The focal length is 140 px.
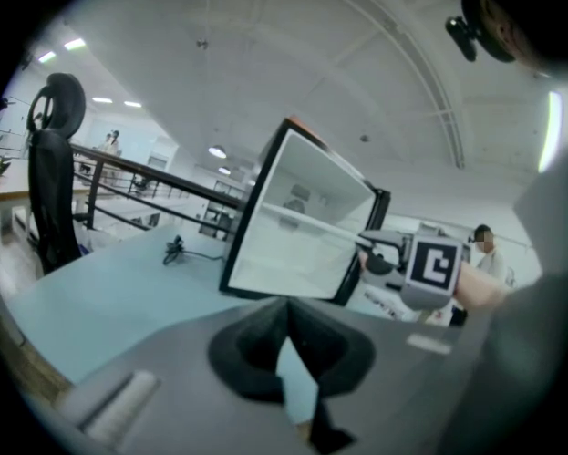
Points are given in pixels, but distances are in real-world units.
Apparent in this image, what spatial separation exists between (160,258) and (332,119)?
130.69 inches

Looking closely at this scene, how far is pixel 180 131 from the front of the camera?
2959 mm

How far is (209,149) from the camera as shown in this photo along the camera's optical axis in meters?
3.528

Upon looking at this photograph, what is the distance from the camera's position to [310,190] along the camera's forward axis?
55.6 cm

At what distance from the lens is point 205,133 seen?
3.282 m

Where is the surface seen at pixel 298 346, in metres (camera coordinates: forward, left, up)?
(0.088, -0.011, -0.094)

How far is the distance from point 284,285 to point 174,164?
5365 millimetres

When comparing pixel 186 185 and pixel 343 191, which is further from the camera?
pixel 186 185

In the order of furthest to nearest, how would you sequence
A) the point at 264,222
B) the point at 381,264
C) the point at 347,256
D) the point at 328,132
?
the point at 328,132 > the point at 264,222 > the point at 347,256 > the point at 381,264

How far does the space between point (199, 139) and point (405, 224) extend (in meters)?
6.306

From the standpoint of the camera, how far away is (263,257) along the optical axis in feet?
1.765

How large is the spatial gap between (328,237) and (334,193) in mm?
187

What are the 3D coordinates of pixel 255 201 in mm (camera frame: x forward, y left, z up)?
(291, 61, 55)

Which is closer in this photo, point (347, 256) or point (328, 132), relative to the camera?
point (347, 256)

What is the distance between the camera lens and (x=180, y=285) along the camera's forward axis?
0.925 feet

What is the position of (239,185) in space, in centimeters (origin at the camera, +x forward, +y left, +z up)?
(476.3, 162.5, 153.2)

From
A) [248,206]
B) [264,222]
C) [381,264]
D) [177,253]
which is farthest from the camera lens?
[264,222]

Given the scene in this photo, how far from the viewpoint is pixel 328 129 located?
2.583 m

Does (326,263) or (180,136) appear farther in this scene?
(180,136)

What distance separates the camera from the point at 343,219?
52.1 centimetres

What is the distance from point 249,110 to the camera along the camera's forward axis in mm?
2529

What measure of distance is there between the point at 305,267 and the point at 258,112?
3.456 metres

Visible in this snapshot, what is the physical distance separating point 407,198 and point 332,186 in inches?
125.65
